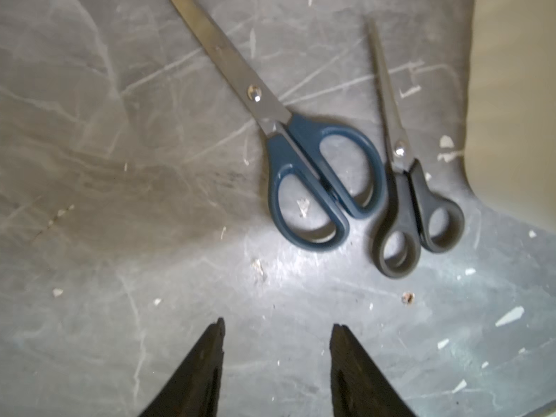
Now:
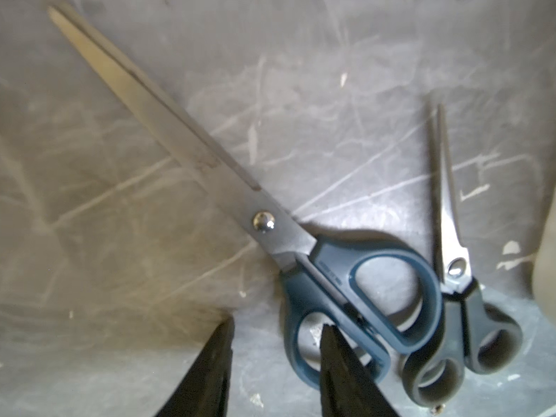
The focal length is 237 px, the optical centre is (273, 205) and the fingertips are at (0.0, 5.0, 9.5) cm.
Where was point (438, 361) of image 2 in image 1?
[396, 233]
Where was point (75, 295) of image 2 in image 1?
[130, 151]
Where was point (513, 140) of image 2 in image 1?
[432, 52]
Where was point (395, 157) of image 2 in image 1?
[349, 59]
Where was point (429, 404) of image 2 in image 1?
[397, 279]
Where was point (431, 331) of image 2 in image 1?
[383, 200]
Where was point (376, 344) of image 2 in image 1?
[340, 210]
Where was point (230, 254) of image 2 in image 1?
[237, 127]
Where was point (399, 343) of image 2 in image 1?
[358, 211]
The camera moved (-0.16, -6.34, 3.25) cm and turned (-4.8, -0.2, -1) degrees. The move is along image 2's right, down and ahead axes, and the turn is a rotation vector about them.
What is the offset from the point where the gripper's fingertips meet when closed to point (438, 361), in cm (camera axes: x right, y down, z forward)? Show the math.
Match in image 1: (396, 233)
Lens distortion: small
Without the rotation = (396, 233) rotated by (4.8, 0.2, 1) degrees = (396, 215)
Disparity in y = 215 − 361 = -146 px
Pixels from centre = 215 − 205 = 10 px
Depth = (focal length × move down − pixels from centre × move ahead) / disparity = (237 × (-6.34) − 10 × 3.25) / (-146) = (-1502.58 − 32.5) / (-146) = -1535.08 / (-146) = 10.5 cm
Right of the camera ≈ 7.3 cm
Down from the camera ≈ 6.5 cm
Offset = (right, down, depth) − fingertips = (7.3, 6.5, 10.5) − (0.0, 5.0, 9.5) = (7.3, 1.5, 1.0) cm
Is that point where the fingertips would close? no
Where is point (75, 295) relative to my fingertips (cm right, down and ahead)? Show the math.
Match in image 1: (130, 151)
Lens distortion: small
Without the rotation = (130, 151) rotated by (4.8, 0.2, 1) degrees = (129, 127)
Disparity in y = 127 − 295 = -168 px
Pixels from centre = 127 − 205 = -78 px
Depth = (focal length × move down − pixels from centre × move ahead) / disparity = (237 × (-6.34) − (-78) × 3.25) / (-168) = (-1502.58 − (-253.5)) / (-168) = -1249.08 / (-168) = 7.4 cm
Right of the camera = (x − centre x) × depth / focal length = (75 − 273) × 7.4 / 237 = -6.2 cm
Down from the camera = (y − centre y) × depth / focal length = (295 − 205) × 7.4 / 237 = 2.8 cm
Offset = (right, down, depth) − fingertips = (-6.2, 2.8, 7.4) − (0.0, 5.0, 9.5) = (-6.2, -2.2, -2.1) cm
Is that point where the fingertips would close? no
